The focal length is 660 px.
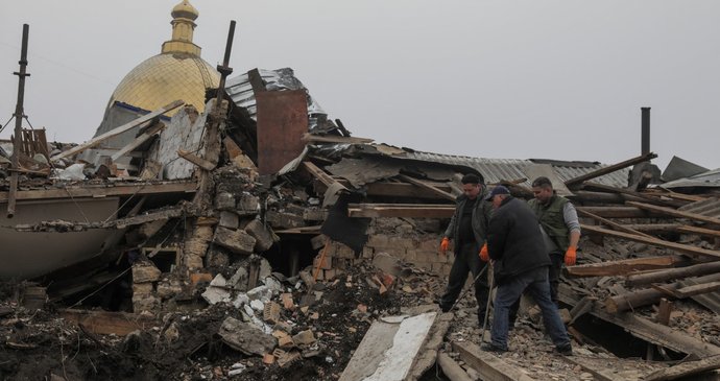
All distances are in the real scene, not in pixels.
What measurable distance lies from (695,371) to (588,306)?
2310 mm

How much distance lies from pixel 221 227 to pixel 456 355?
4443 mm

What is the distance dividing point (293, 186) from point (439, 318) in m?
4.04

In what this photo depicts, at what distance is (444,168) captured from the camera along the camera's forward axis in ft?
33.4

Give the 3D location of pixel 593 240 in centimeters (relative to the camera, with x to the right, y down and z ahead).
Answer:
(331, 71, 941)

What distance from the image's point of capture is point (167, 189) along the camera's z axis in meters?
9.77

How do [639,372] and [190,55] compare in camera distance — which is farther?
[190,55]

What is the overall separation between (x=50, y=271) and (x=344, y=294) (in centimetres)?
444

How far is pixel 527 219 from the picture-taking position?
19.6 feet

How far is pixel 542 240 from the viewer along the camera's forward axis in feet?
19.9

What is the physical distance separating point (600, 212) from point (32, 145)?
29.3ft

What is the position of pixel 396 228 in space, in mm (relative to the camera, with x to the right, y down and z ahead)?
(514, 536, 9461)

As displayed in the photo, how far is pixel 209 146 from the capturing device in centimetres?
1013

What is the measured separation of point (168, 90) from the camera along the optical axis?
965 inches

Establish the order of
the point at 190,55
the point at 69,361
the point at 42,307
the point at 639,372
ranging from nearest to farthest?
1. the point at 639,372
2. the point at 69,361
3. the point at 42,307
4. the point at 190,55

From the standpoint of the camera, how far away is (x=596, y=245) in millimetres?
9484

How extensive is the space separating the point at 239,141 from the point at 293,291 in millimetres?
3815

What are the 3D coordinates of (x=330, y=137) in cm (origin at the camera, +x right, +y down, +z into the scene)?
(-50, -89, 1109)

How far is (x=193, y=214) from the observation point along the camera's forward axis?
9.53 m

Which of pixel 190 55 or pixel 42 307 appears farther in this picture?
pixel 190 55

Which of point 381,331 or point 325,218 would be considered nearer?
point 381,331

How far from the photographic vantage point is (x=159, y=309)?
29.5 feet

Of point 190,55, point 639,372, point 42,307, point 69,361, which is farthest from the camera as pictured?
point 190,55
